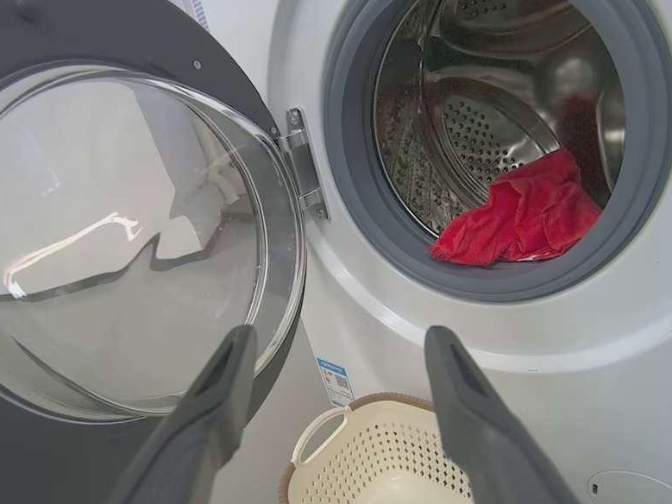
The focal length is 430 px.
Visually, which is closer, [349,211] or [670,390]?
[670,390]

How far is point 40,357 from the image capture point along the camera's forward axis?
0.936ft

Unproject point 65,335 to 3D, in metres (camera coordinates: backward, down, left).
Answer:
(-0.304, 0.062, 0.202)

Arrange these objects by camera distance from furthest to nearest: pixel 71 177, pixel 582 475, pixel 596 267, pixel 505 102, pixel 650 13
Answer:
pixel 505 102 > pixel 582 475 > pixel 596 267 > pixel 71 177 > pixel 650 13

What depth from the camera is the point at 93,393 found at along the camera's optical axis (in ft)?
1.037

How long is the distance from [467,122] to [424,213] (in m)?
0.216

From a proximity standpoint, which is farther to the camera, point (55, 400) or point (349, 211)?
point (349, 211)

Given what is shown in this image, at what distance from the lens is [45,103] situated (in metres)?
0.287

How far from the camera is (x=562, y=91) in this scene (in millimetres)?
595

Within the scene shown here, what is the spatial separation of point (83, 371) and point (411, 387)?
1.297 ft

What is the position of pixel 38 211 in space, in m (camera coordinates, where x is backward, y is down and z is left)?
(-0.289, -0.029, 0.211)

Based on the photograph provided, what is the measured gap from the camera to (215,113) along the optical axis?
40.3cm

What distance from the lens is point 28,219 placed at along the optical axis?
0.284 meters

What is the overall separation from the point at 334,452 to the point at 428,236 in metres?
0.304

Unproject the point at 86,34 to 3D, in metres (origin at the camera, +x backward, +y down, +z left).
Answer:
(-0.304, -0.161, 0.184)

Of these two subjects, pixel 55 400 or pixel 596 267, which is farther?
pixel 596 267

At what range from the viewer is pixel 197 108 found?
1.259ft

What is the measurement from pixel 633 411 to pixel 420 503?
0.302m

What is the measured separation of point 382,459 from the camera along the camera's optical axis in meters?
0.587

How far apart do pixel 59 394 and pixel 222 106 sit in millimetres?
278

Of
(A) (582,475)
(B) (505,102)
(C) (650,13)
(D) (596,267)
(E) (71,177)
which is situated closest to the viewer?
(C) (650,13)

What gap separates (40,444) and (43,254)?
0.439 feet

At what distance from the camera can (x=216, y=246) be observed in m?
0.449
